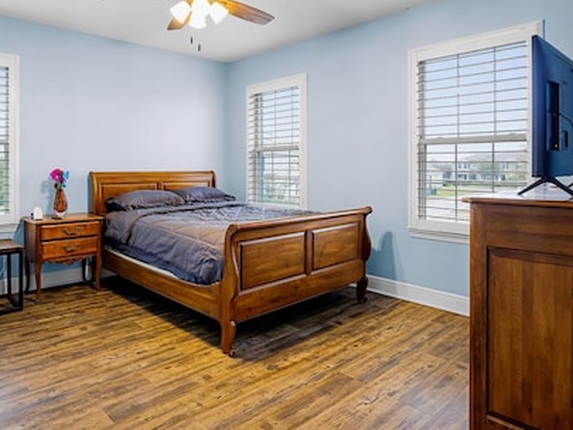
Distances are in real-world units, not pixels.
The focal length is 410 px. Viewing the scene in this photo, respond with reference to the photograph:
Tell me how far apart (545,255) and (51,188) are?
13.5 ft

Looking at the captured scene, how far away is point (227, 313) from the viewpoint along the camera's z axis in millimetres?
2759

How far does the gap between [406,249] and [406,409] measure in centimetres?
196

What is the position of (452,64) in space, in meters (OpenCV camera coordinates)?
(1.40, -1.31, 3.69)

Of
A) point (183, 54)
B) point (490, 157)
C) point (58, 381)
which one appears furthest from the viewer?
point (183, 54)

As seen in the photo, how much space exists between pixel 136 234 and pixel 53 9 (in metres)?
2.21

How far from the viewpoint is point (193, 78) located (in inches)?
203

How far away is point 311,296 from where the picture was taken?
11.1 ft

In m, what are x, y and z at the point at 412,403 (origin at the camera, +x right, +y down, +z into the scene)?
(0.63, 0.97, 2.35)

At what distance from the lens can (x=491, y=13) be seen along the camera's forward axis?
3.42 meters

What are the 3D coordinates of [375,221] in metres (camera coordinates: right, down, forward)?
(0.85, 0.05, 4.27)

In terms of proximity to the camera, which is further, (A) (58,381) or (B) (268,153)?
(B) (268,153)

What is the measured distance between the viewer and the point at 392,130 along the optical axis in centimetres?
404

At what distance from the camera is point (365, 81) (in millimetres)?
4188

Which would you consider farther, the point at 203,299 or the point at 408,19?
the point at 408,19

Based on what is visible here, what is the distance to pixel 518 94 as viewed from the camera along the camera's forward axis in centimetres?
338

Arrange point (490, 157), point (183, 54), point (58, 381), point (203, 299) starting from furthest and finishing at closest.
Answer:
point (183, 54) → point (490, 157) → point (203, 299) → point (58, 381)

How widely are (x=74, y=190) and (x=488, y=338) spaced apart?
156 inches

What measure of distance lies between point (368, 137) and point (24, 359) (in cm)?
347

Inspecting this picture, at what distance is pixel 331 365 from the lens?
2.70 meters

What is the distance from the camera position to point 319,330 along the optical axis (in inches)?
128

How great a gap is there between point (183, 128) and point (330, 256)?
107 inches

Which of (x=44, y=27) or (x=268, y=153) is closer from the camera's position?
(x=44, y=27)
